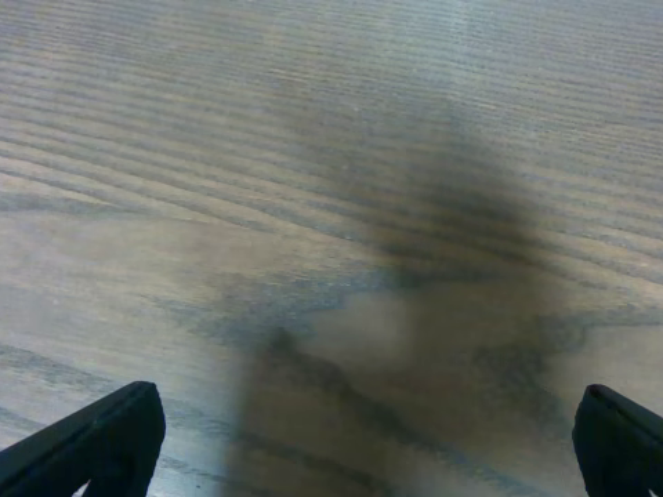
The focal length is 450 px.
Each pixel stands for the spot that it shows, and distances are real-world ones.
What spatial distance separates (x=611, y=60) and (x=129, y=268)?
9.17 inches

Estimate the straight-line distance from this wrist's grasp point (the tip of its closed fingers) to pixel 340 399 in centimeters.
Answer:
6.6

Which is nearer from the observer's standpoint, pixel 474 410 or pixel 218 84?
pixel 474 410

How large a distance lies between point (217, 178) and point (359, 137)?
63mm

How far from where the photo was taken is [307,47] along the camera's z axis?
216 millimetres

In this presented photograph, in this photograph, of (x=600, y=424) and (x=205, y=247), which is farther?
(x=205, y=247)

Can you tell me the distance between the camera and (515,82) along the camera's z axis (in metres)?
0.200

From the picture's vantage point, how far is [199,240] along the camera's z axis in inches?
7.27

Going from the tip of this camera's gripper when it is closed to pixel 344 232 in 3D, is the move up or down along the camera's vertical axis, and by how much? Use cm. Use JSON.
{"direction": "up", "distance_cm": 4.0}

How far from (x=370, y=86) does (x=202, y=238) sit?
0.101m

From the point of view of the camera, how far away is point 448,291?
168 mm

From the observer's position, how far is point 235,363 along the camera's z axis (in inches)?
6.54

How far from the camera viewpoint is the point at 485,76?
202 mm

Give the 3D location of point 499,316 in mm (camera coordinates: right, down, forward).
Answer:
(63, 26, 163)

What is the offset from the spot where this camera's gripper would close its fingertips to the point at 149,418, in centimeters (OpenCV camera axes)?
(-4.4, 0.2, 0.1)

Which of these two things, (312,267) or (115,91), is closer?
(312,267)

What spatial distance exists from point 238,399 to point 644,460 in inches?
4.99

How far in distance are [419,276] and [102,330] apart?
4.78 inches

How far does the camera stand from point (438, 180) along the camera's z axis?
7.29 inches

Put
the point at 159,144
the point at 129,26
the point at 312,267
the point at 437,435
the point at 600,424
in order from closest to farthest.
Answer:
the point at 600,424 → the point at 437,435 → the point at 312,267 → the point at 159,144 → the point at 129,26

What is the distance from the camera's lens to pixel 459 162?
187 mm

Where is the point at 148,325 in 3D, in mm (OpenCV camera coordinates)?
(-69, 29, 174)

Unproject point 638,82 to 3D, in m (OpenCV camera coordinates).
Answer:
(0.141, -0.077, 0.195)

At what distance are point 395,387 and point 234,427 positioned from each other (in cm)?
5.8

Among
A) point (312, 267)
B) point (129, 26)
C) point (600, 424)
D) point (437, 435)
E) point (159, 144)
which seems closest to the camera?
point (600, 424)

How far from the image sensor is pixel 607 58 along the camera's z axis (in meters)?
0.201

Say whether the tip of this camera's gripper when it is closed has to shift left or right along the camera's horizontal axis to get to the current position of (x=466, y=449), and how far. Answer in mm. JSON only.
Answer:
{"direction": "right", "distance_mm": 39}
